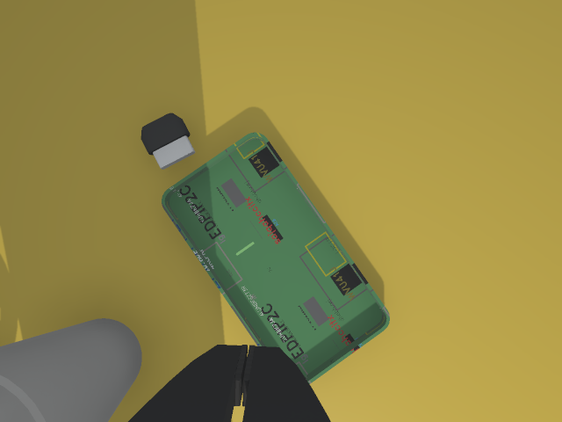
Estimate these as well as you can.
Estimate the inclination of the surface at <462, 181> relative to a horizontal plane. 0 degrees
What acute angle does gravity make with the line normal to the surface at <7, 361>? 84 degrees
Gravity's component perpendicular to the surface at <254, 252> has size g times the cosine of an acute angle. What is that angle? 0 degrees
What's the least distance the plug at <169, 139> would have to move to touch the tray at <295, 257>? 1.2 cm
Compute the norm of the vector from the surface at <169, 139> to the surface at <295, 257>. 11.2 cm
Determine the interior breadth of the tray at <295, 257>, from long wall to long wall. 7.6 cm
